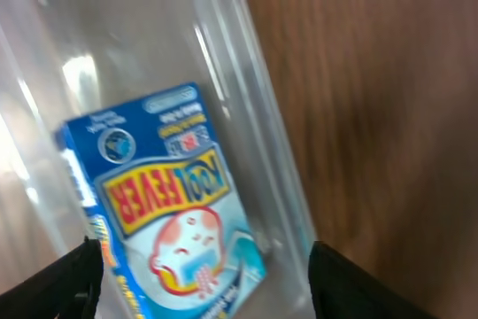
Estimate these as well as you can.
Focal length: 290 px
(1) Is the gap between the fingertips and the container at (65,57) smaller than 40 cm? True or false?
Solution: true
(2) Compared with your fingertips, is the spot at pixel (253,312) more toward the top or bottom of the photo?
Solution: bottom
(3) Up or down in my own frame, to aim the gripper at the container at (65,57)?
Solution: up
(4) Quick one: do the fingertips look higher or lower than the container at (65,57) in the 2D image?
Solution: lower
